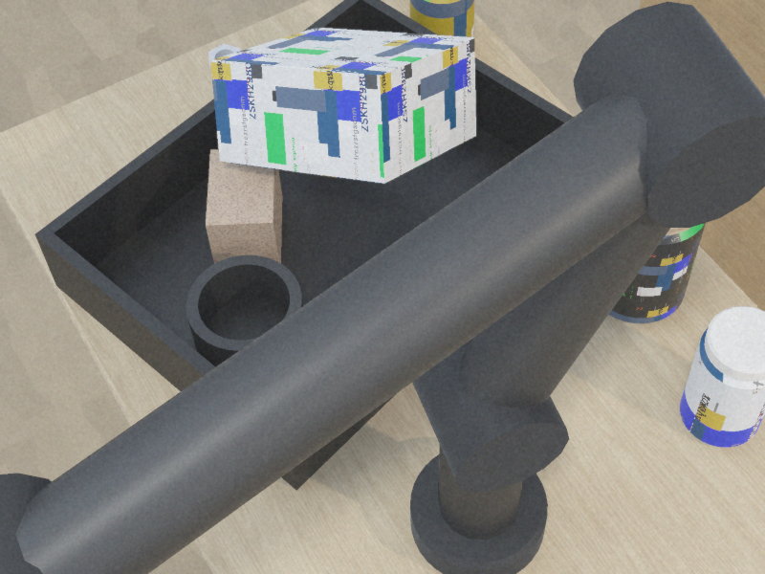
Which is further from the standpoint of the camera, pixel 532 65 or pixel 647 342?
pixel 532 65

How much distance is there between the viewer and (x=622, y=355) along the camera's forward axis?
41.38 inches

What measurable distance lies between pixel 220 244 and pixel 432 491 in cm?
29.1

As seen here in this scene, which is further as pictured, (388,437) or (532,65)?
(532,65)

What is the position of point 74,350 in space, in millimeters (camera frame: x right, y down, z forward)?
(-526, 108, 2134)

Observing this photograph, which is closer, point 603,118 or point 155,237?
point 603,118

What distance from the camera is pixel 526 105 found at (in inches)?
44.36

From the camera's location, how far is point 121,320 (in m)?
1.028

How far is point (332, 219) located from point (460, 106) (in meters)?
0.162

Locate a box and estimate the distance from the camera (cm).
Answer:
(345, 102), 97.5 cm

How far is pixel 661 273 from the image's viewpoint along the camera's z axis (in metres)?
1.003

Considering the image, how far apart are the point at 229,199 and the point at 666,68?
1.738ft

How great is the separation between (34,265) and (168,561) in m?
0.638

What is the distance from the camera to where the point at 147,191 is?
1.116 m

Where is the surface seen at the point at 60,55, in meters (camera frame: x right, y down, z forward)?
(-0.655, -0.470, 2.548)

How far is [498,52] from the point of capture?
1262 millimetres

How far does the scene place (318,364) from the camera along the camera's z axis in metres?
0.575

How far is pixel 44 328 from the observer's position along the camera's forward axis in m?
2.162
